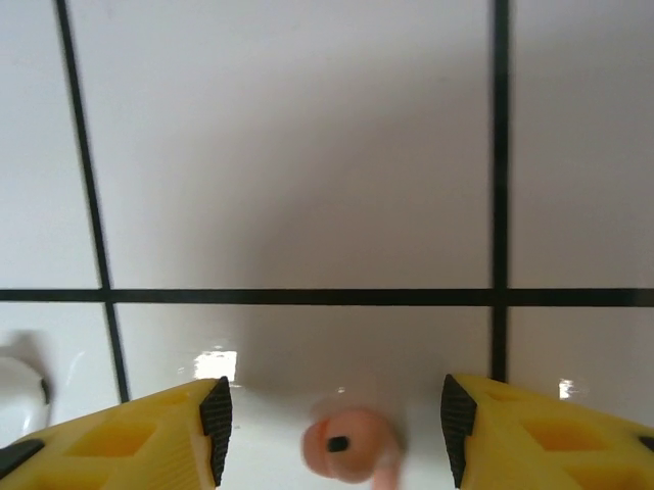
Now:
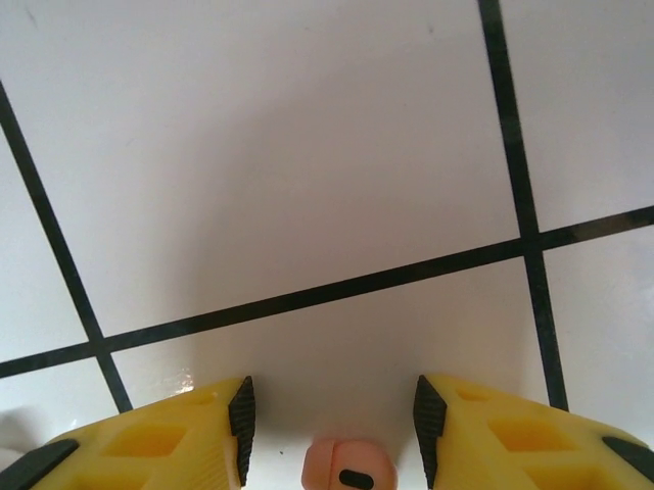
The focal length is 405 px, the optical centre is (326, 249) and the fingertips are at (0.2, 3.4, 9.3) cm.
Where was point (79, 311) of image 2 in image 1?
[97, 262]
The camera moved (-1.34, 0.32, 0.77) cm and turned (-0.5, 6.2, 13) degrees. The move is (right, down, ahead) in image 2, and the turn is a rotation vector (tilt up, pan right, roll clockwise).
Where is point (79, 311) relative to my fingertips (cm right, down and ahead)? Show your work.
Same point in image 1: (97, 262)
Lens distortion: small
With the camera's turn undone = (97, 262) rotated by (0.5, -6.2, -13) degrees = (45, 319)
Shift in x = 45 - 79 = -34 px
Pixels from centre = 45 - 326 = -281 px
Depth = (focal length × move right - pixels from centre × move ahead) / shift = (405 × (-1.34) - (-281) × 0.77) / (-34) = (-542.7 - (-216.37)) / (-34) = -326.33 / (-34) = 9.6 cm
Right of the camera = (x - centre x) × depth / focal length = (79 - 326) × 9.6 / 405 = -5.9 cm
Down from the camera = (y - centre y) × depth / focal length = (311 - 249) × 9.6 / 405 = 1.5 cm
From the fingertips = (right, down, depth) - fingertips = (-5.9, 1.5, 9.6) - (0.2, 3.4, 9.3) = (-6.1, -1.9, 0.3) cm
Between the fingers? no
